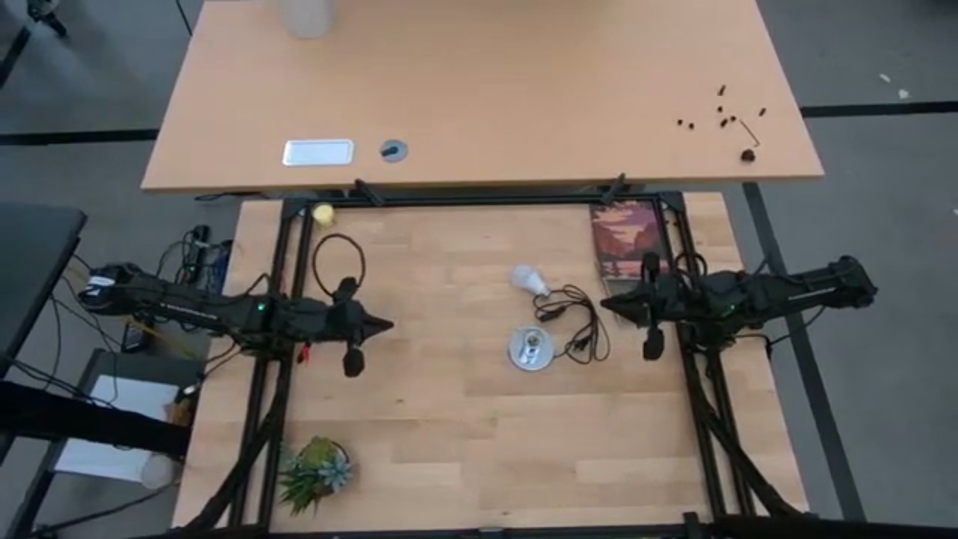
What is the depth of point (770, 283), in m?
0.802
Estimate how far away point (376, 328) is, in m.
0.931
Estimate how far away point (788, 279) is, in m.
0.812
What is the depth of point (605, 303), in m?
0.847
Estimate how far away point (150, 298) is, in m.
0.768
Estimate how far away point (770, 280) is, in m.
0.805
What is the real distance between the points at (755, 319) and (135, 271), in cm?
101.2
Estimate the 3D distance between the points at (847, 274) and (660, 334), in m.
0.351
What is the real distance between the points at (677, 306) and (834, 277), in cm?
30.5
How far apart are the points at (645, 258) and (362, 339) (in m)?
0.541
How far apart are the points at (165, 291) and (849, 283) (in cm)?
114.7
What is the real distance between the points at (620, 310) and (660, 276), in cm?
9.9
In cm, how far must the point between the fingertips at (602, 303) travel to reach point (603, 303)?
0.7
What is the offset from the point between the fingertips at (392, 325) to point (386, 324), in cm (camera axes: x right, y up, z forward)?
-1.0, 0.4, -1.2
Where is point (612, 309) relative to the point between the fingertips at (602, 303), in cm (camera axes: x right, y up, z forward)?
1.6, -1.0, -0.8
